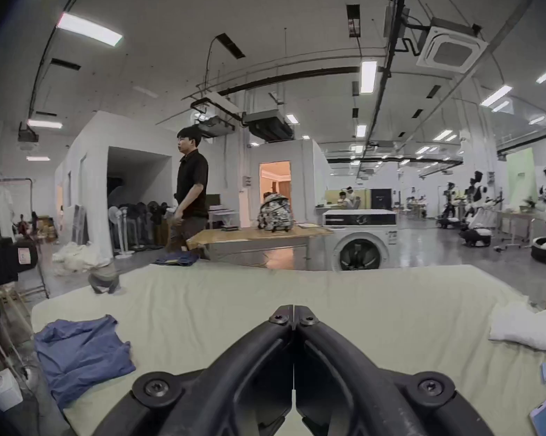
**Is the separation between the point at (127,180) and the camera under 36ft? Yes or no?**
Yes.

**camera to the point at (268,214) distance pls**
5.0ft.

**Which is further into the scene, the point at (193,66) or the point at (387,183)?**
The point at (387,183).

**Is the point at (410,194) nearer to the point the photo was taken from than the point at (138,227)? Yes or no?**
No.

**How far is the point at (254,324) from the point at (138,227)?**
17.1ft.

**how far away is the point at (254,324) from the camera in this shot**
1.9ft.

